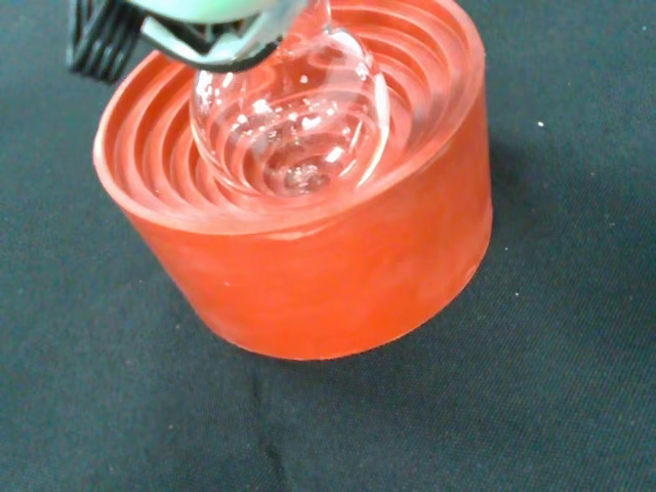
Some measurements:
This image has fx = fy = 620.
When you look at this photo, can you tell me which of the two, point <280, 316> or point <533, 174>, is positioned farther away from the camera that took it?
Point <533, 174>

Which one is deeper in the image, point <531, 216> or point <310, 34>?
Point <531, 216>

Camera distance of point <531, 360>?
14.5 cm

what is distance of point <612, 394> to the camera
13.6 cm

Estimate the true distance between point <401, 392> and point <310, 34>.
8.5 cm

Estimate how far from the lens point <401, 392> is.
14.7 cm

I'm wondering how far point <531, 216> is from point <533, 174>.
1.6 cm

